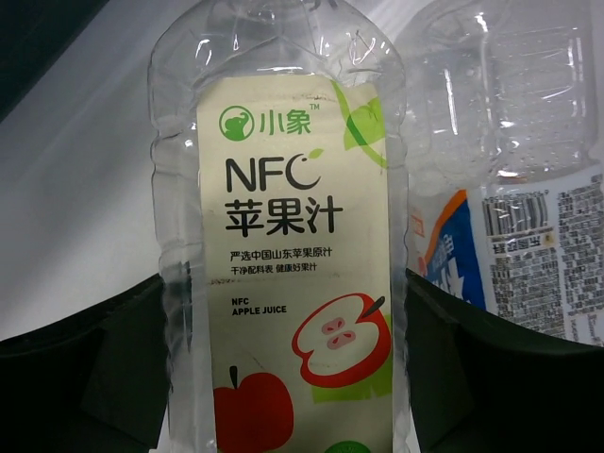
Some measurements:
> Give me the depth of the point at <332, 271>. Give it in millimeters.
109 mm
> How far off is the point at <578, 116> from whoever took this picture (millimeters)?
193 mm
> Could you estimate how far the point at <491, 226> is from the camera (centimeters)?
13 cm
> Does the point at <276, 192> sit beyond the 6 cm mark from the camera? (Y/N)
Y
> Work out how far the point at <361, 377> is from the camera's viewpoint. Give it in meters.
0.11 m
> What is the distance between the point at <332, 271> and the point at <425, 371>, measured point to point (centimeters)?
4 cm
